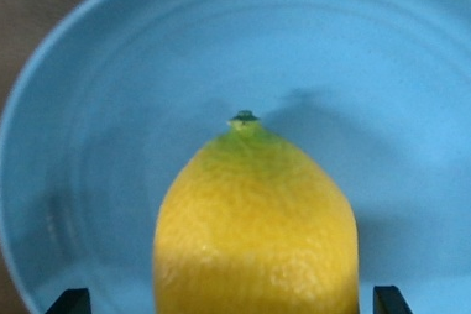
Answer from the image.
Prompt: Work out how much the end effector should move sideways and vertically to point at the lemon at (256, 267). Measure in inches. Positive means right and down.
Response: [0.3, -1.0]

